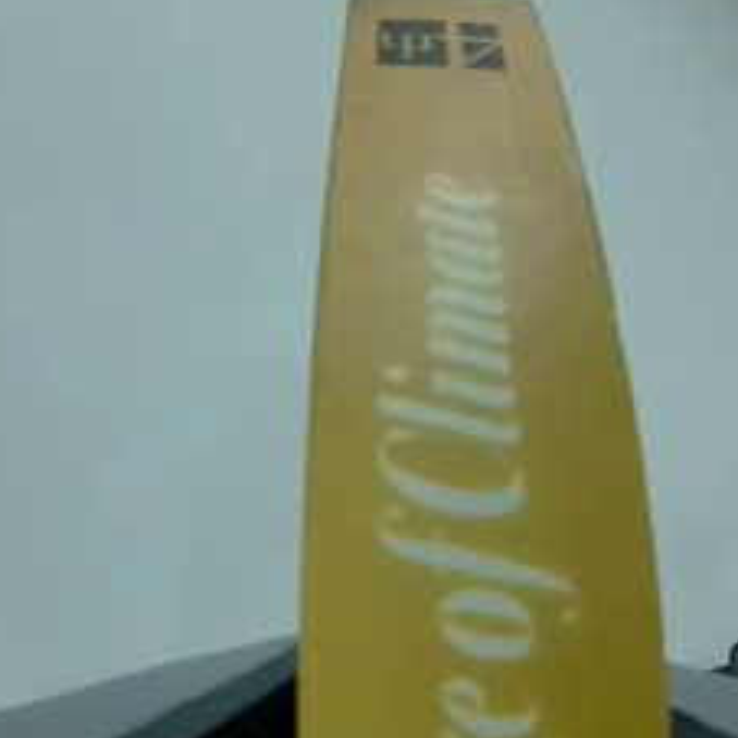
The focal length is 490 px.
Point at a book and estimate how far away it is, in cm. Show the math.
Pixel: (475, 458)
Edge pixels: (305, 497), (644, 497)
Size in the image = 644 − 305 = 339 px
True size ≈ 5.3 cm
Depth = focal length × true size / size in the image = 490 × 5.3 / 339 = 7.7 cm
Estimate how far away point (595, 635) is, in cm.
6.6
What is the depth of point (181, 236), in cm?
48.5
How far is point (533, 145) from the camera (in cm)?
9.7
